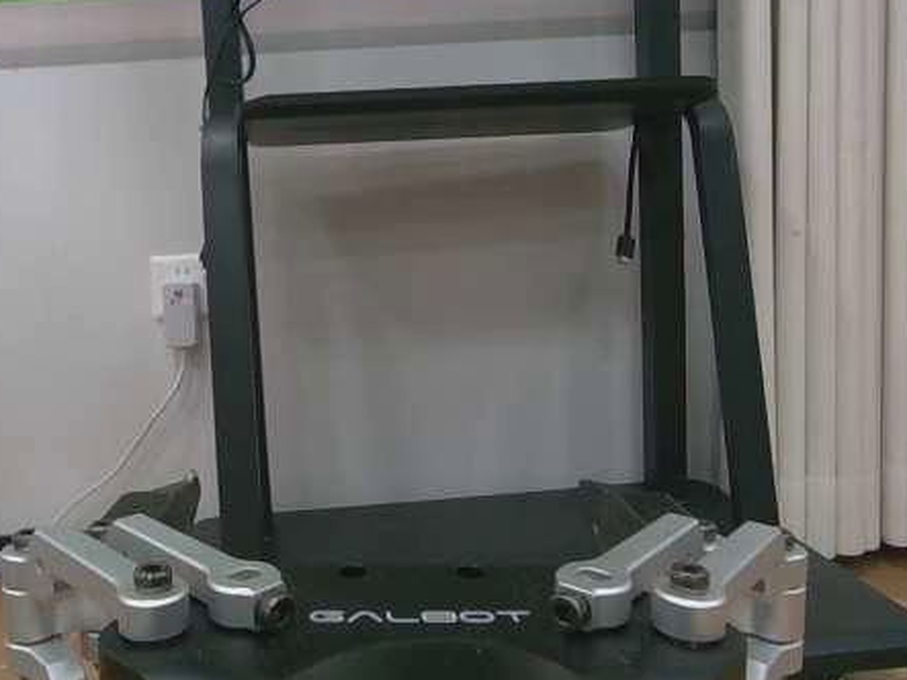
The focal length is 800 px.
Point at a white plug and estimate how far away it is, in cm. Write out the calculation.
Position in the image: (179, 293)
Edges: (181, 283), (181, 347)
Apparent size = 347 − 283 = 64 px
True size ≈ 8.4 cm
Depth = focal length × true size / apparent size = 800 × 8.4 / 64 = 105.0 cm
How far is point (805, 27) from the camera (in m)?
0.923
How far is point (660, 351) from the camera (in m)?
0.998
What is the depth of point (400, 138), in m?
0.989
